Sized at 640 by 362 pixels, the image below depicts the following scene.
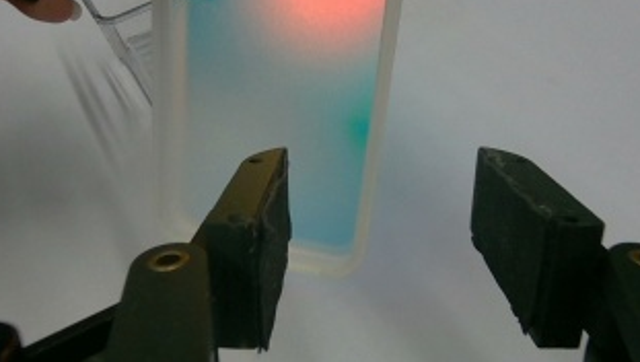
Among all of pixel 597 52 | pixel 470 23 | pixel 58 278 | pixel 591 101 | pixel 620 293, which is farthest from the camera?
pixel 470 23

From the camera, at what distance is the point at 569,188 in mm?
219

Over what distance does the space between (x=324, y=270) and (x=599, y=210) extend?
137mm

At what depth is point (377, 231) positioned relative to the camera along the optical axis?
220 millimetres

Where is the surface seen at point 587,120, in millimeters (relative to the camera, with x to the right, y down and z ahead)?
(152, -34, 243)

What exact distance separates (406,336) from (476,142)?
11.3cm

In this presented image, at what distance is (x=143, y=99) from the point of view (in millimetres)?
294

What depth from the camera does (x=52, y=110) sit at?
0.299 meters

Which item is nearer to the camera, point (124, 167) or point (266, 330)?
point (266, 330)

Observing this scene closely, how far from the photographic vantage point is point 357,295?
203mm

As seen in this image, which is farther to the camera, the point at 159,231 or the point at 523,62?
the point at 523,62

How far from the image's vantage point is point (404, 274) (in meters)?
0.205

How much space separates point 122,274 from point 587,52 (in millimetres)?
301

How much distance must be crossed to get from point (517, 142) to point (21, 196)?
0.278 meters

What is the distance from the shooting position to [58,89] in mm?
310

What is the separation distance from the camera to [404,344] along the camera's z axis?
0.188 meters

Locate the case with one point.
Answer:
[280, 64]

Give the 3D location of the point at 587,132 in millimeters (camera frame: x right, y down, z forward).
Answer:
(148, -27, 238)
